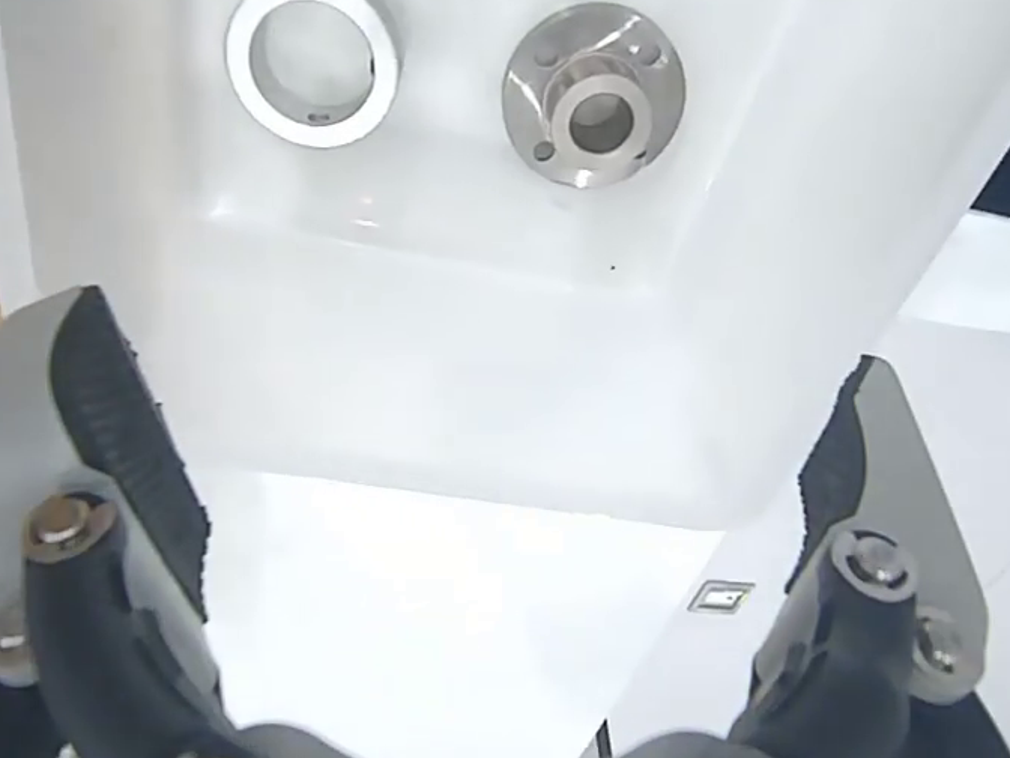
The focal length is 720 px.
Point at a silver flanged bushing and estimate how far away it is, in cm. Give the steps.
Position in the image: (592, 90)
Endpoints: (502, 95), (684, 95)
Span in pixels = 684 - 502 = 182 px
True span ≈ 5.5 cm
Depth = focal length · true span / span in pixels = 720 · 5.5 / 182 = 21.8 cm
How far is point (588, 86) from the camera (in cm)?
20.2
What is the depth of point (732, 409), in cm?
23.2
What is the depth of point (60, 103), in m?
0.16
